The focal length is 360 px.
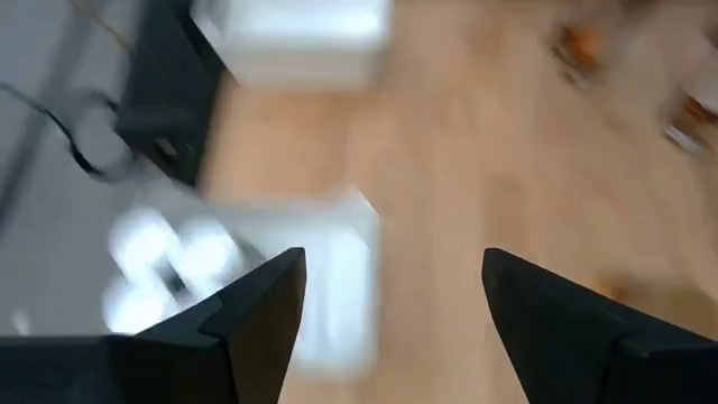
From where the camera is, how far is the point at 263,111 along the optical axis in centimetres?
42.9

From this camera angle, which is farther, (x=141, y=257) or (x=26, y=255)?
(x=26, y=255)

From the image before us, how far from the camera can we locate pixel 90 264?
121.8 centimetres

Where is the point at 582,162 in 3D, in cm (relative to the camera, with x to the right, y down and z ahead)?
(24.3, -4.8, 39.7)

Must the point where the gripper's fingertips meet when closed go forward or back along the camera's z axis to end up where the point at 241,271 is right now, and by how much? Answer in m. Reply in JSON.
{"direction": "forward", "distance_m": 0.150}

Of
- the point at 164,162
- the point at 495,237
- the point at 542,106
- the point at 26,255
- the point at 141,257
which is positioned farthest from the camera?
the point at 26,255

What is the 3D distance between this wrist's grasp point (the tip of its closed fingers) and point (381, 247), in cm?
25.9

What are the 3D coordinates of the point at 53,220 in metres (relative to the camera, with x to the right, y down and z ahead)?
(-1.097, 0.053, 1.277)

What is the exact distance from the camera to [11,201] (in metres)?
1.308

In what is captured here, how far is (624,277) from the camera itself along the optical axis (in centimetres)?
35.2

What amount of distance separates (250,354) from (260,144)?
0.370 metres

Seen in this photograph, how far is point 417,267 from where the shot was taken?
0.360m

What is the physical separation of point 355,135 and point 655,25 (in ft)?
1.371

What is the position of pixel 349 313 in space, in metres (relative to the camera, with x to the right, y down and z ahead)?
(-0.012, 0.102, 0.344)

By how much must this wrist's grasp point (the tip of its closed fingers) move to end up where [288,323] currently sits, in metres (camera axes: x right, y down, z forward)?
(-0.028, 0.010, -0.021)

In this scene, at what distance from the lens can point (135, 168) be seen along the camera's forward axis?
4.392 ft

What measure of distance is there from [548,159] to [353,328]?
10.86 inches

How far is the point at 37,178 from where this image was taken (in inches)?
52.61

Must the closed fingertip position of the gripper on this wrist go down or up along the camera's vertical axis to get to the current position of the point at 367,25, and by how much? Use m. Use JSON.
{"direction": "up", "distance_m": 0.206}

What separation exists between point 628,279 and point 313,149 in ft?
1.140

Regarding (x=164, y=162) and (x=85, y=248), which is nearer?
(x=164, y=162)

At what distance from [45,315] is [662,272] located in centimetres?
157.7

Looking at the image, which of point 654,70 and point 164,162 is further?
point 164,162

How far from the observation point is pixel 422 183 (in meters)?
0.392

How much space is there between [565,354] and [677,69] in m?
0.540

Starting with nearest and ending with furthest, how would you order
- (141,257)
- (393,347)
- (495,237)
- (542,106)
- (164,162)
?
(141,257), (393,347), (495,237), (542,106), (164,162)

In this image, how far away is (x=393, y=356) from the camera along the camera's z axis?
1.085 ft
